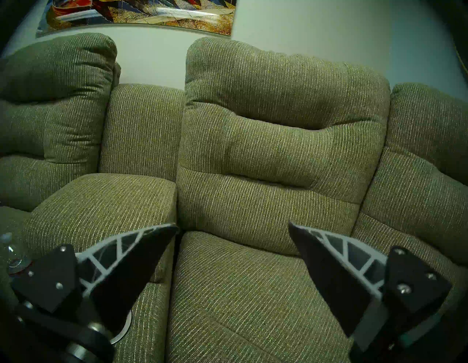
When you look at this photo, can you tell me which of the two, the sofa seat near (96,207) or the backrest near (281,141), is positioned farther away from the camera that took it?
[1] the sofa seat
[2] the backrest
2
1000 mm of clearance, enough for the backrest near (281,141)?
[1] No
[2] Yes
2
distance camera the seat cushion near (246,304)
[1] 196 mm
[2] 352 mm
2
